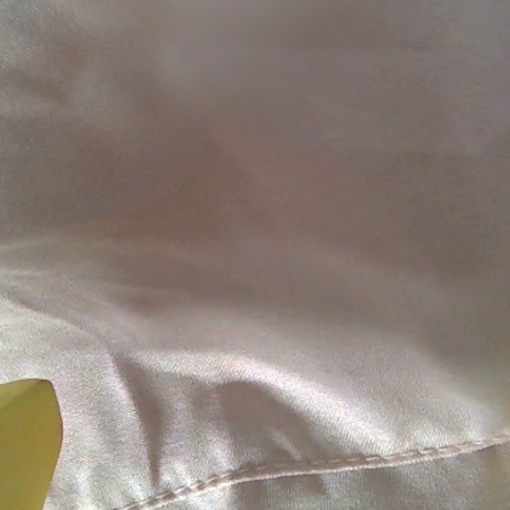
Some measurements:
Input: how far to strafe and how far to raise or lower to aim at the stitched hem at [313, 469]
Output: right: 0.2 centimeters, down: 1.9 centimeters
